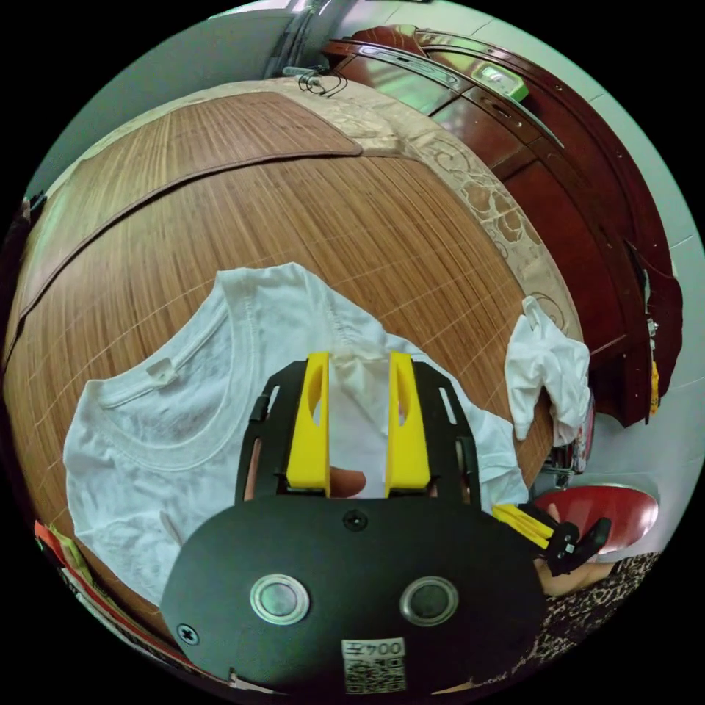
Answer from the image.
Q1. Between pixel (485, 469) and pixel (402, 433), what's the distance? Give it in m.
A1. 0.302

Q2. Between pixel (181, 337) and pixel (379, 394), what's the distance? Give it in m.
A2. 0.227

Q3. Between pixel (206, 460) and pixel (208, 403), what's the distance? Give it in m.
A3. 0.059

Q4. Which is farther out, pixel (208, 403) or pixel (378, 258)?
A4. pixel (378, 258)

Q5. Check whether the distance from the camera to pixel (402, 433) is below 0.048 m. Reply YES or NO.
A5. NO.

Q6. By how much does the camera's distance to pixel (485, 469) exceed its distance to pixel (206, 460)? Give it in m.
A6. 0.100

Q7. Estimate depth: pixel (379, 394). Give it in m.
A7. 0.233

